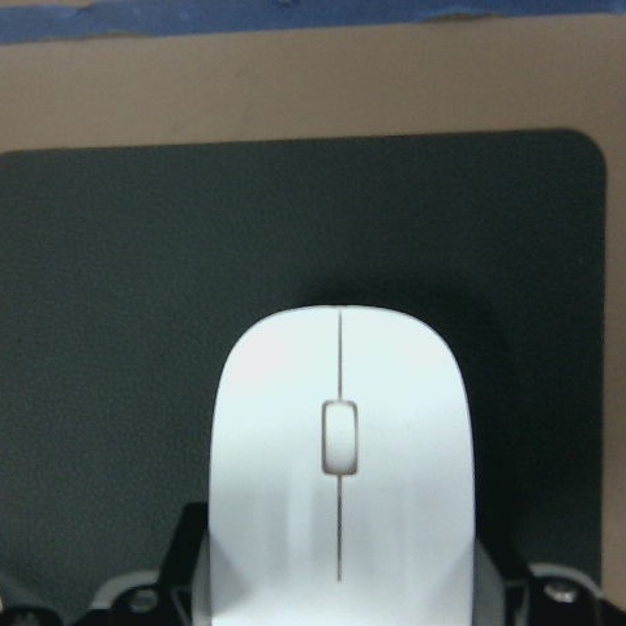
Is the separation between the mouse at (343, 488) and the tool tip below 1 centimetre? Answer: No.
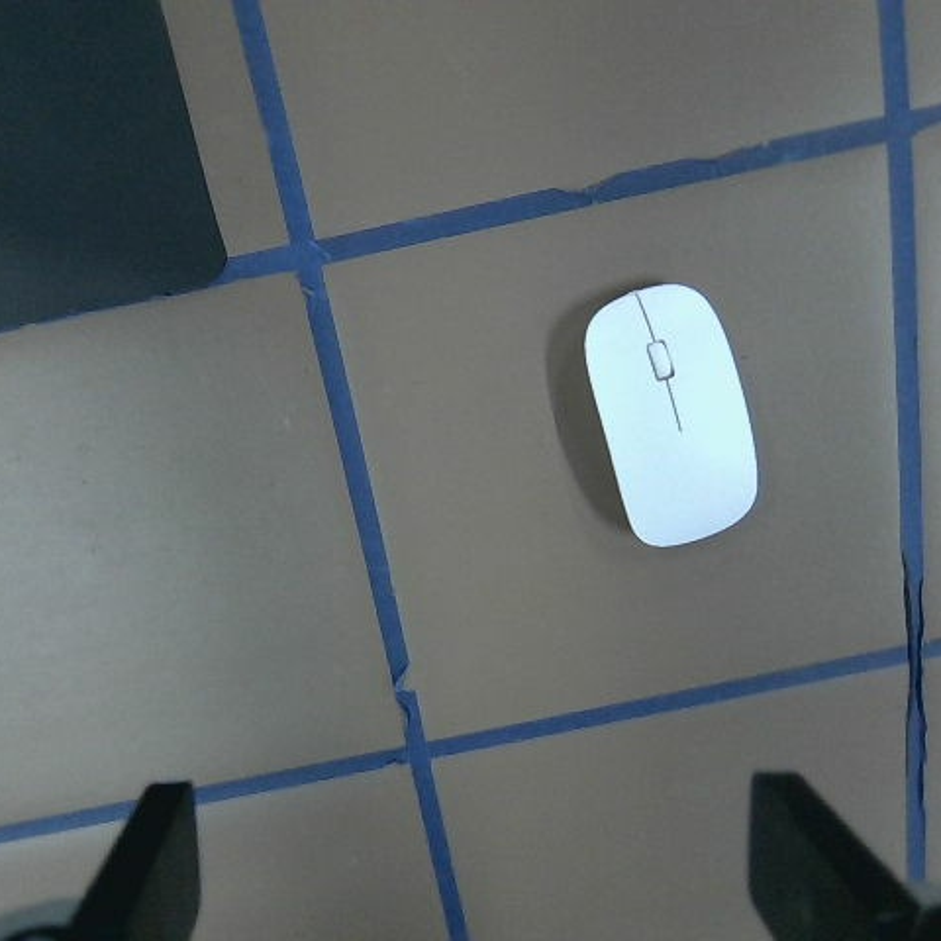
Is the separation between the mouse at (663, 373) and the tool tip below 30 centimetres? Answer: Yes.
